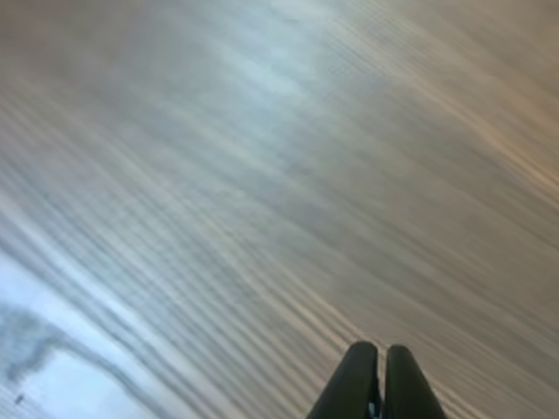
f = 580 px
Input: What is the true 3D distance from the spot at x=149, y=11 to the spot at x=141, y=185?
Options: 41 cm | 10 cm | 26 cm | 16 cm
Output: 10 cm
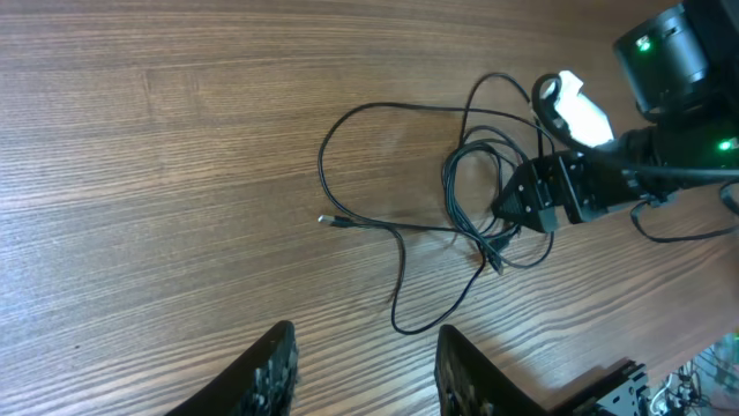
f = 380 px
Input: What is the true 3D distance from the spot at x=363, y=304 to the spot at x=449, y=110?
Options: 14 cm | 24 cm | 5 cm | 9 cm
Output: 24 cm
